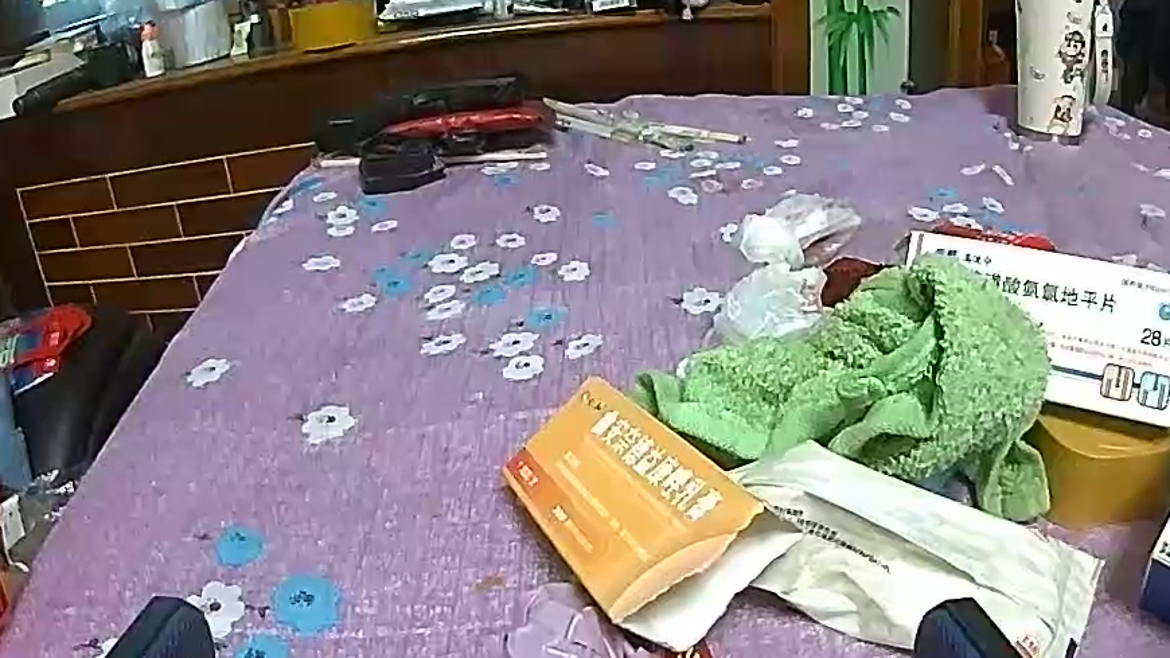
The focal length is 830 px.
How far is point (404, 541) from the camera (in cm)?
27.6
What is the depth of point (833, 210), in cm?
33.2
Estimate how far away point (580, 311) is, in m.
0.42
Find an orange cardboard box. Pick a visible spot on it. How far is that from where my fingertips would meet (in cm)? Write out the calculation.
Where the fingertips would meet: at (564, 579), depth ≈ 13.1 cm
Orange cardboard box: at (623, 499), depth ≈ 22.3 cm
Forward = object depth - fingertip depth = 22.3 - 13.1 = 9.2 cm
Right of the fingertips ≈ 1.6 cm
Down from the fingertips ≈ 0.2 cm
Straight-line distance = √(forward² + right² + down²) = √(9.2² + 1.6² + 0.2²) = 9.3 cm
